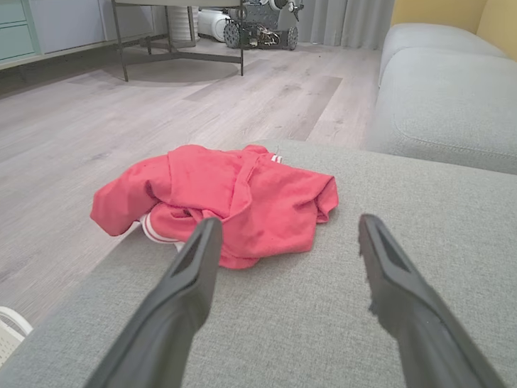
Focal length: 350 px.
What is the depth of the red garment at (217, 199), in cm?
31.1
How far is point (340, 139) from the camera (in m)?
1.474
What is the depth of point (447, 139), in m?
0.655
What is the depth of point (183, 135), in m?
1.411
